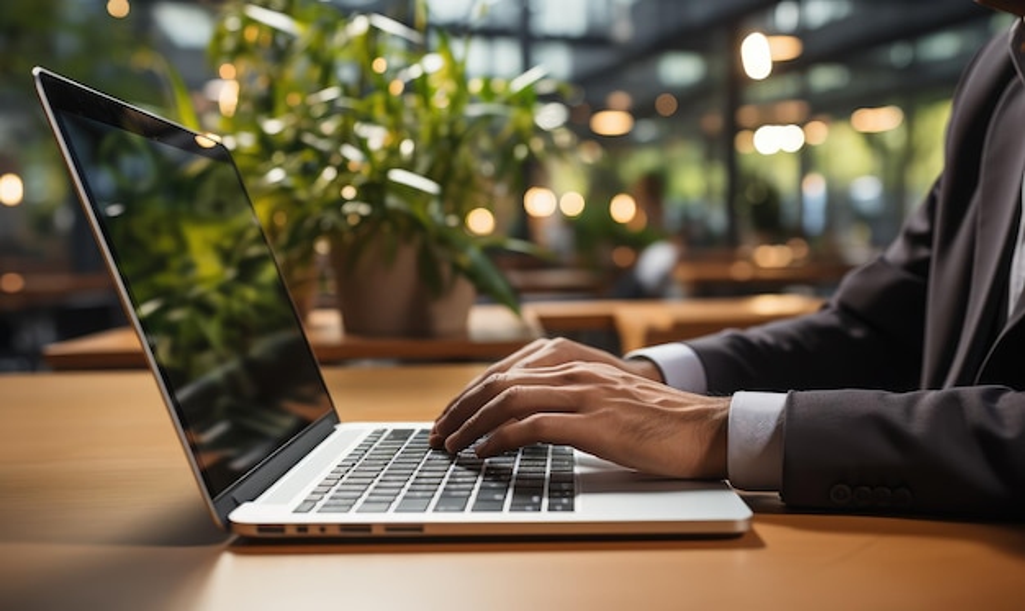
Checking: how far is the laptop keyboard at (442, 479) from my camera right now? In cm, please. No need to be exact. 68 cm.
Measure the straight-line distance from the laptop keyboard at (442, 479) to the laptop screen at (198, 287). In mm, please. 196 mm.
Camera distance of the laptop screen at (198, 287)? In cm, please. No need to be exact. 80 cm.
